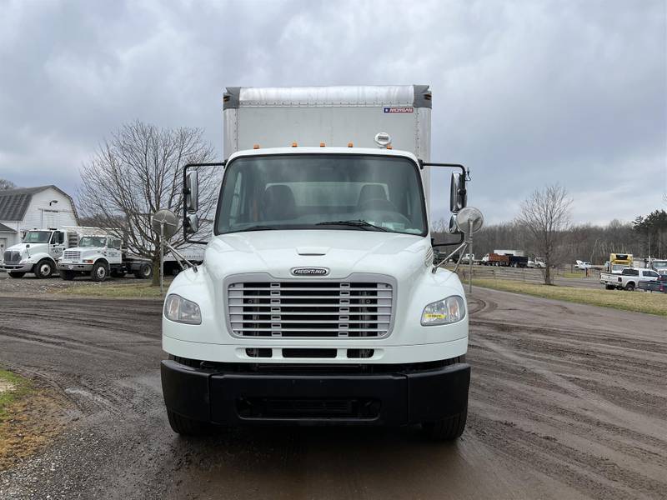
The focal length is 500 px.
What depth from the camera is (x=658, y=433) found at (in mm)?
4449

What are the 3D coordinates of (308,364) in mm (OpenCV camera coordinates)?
(-167, 780, 3395)

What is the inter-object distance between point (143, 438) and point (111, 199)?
16.9 metres

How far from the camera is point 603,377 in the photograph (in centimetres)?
656

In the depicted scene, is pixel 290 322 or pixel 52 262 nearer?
pixel 290 322

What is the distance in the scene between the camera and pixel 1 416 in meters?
4.59

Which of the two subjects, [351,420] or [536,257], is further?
[536,257]

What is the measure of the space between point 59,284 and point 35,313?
11456mm

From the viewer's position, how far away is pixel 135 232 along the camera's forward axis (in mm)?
20156

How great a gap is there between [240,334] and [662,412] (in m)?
4.47

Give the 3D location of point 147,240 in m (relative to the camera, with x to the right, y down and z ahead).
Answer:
(-7.41, -0.38, 19.83)

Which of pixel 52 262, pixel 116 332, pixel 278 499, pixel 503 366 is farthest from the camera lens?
pixel 52 262

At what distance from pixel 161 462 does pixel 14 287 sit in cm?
2130

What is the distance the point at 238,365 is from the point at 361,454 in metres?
1.27

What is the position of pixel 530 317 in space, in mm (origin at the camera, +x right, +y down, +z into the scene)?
(5287, 1822, 13375)

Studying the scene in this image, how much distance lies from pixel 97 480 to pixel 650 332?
11.3m

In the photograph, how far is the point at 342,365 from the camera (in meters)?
3.40

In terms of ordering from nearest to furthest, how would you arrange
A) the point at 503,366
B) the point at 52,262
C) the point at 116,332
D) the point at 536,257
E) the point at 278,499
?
the point at 278,499
the point at 503,366
the point at 116,332
the point at 52,262
the point at 536,257

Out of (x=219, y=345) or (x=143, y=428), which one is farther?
(x=143, y=428)

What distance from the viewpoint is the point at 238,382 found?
329cm

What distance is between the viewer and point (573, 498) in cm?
321

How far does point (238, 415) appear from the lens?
332cm

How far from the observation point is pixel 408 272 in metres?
3.61
